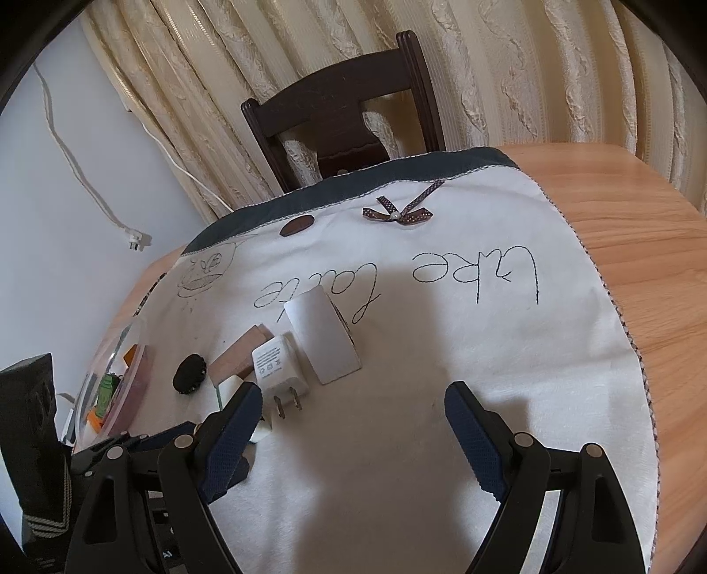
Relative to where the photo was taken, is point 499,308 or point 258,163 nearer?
point 499,308

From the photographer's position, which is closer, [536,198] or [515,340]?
[515,340]

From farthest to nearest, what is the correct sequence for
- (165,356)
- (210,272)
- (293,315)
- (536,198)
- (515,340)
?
(210,272), (165,356), (536,198), (293,315), (515,340)

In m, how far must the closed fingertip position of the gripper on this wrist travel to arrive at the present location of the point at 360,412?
0.027

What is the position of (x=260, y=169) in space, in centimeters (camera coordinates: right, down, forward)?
(-23.6, -35.5, 58.9)

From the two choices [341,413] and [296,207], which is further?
[296,207]

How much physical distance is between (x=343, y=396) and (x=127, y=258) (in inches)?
31.22

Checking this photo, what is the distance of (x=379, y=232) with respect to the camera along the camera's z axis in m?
0.252

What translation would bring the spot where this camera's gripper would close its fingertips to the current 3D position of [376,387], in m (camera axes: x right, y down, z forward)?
(0.011, 0.008, 0.025)

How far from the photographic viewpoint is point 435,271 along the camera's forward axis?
194 mm

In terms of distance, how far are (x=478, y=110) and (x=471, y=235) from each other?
36.6 cm

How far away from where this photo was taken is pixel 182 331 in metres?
0.285

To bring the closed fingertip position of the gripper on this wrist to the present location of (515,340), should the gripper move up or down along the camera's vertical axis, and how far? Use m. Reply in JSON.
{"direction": "up", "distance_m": 0.019}

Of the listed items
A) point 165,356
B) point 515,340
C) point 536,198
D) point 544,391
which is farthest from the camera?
point 165,356

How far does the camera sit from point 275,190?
2.078 ft

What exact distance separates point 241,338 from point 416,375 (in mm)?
144

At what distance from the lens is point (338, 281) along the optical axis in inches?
9.08

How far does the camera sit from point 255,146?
53.7 centimetres

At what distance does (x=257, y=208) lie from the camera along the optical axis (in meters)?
0.439

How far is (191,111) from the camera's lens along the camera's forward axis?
46.7cm

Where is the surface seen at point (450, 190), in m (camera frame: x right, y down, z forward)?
(0.101, -0.128, 0.255)

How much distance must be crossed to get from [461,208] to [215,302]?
0.939ft

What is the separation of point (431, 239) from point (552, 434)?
176mm

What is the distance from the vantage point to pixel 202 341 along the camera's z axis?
254 millimetres

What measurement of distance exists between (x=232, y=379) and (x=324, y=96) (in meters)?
0.506

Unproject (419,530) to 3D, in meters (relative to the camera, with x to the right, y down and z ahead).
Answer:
(0.030, 0.102, 0.093)

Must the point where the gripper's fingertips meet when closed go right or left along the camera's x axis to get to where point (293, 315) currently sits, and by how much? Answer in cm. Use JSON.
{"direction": "left", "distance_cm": 4.1}
